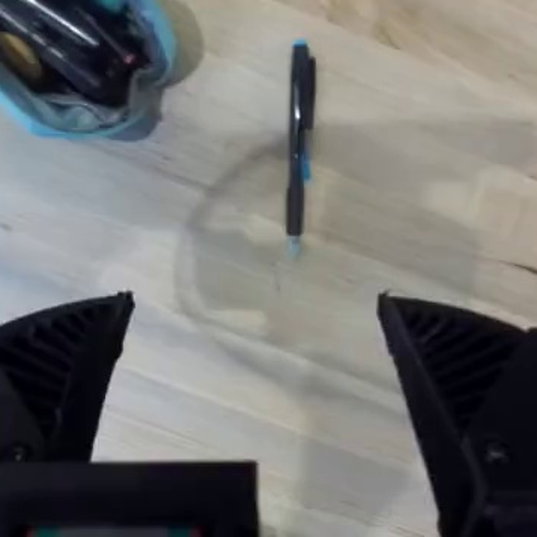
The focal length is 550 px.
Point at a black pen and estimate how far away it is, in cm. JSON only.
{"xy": [298, 134], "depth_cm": 37.6}
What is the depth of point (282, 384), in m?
0.42
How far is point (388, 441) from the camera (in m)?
0.42
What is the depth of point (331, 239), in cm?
39.3
